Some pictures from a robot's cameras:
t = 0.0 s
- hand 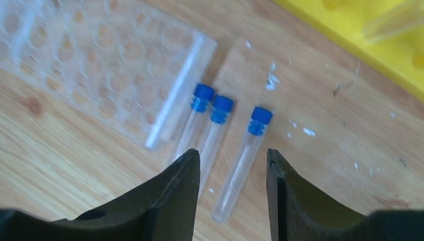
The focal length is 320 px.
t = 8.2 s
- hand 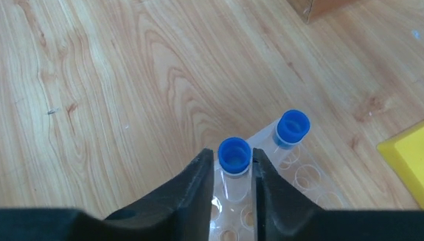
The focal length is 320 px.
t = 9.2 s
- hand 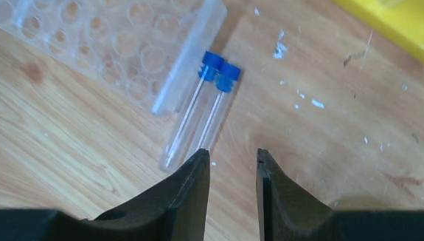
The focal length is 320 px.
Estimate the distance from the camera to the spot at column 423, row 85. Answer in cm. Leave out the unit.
18.2
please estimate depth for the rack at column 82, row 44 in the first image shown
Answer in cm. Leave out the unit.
22.9
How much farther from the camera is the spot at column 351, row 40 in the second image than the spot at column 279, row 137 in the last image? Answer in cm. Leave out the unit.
4.0
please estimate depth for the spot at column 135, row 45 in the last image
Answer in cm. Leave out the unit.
21.7
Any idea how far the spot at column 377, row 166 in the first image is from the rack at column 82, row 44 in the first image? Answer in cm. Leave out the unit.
21.6
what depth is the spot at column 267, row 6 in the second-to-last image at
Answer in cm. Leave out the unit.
26.4
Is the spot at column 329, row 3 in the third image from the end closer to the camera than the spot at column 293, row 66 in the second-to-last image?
yes
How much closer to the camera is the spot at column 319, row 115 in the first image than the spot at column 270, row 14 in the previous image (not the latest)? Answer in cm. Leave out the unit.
5.7
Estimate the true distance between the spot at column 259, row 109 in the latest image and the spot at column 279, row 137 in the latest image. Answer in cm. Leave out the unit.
2.2
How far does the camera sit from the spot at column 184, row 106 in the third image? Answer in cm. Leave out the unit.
21.4
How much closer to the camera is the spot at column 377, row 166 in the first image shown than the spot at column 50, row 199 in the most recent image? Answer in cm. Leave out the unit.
4.4
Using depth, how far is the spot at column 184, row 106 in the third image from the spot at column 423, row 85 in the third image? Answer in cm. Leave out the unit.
15.2
